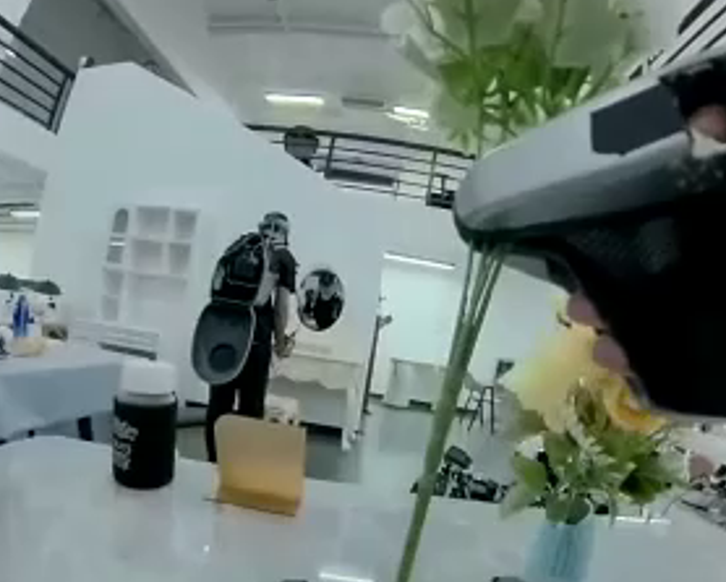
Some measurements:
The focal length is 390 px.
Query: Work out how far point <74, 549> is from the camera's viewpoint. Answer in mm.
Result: 280 mm.
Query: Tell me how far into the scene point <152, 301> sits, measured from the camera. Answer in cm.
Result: 352.6 cm.
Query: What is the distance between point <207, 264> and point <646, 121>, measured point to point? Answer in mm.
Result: 3826 mm.
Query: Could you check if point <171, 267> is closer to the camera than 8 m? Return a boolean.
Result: True
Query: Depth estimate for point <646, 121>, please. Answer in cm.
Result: 8.9 cm.
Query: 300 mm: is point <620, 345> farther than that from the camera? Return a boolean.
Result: False
